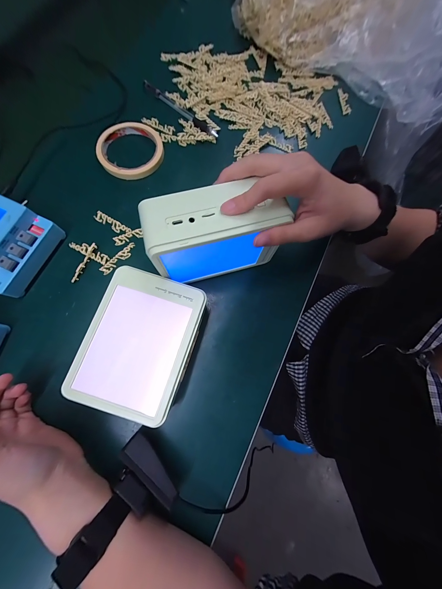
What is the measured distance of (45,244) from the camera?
0.883ft

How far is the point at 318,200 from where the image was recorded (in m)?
0.184

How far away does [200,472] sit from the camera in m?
0.234

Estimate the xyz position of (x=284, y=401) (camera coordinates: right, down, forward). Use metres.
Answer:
(0.135, 0.225, 0.453)

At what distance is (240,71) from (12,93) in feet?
1.283

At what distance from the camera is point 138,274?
230 millimetres

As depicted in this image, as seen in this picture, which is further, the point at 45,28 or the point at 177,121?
the point at 45,28

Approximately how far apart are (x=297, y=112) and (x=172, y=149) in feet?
0.702

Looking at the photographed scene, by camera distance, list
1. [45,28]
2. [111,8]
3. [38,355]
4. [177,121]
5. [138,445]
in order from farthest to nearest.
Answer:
[111,8] > [45,28] > [177,121] > [38,355] > [138,445]

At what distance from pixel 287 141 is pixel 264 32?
204 mm

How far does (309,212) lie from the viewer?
19.3cm

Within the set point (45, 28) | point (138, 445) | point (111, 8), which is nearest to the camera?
point (138, 445)

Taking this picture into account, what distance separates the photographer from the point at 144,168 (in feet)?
1.008

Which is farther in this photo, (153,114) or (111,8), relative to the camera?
(111,8)

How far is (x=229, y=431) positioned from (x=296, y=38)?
0.595 meters

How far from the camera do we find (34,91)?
369 mm

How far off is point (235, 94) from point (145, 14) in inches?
25.57

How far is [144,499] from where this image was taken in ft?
0.633

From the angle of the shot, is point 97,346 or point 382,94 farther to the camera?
point 382,94

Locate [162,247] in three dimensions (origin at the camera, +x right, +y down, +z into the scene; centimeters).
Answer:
(-5.0, -4.0, 18.3)

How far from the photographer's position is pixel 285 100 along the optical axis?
35.7 centimetres

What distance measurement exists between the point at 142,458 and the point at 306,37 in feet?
2.124

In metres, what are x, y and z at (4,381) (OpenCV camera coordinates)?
(-0.206, 0.083, 0.204)
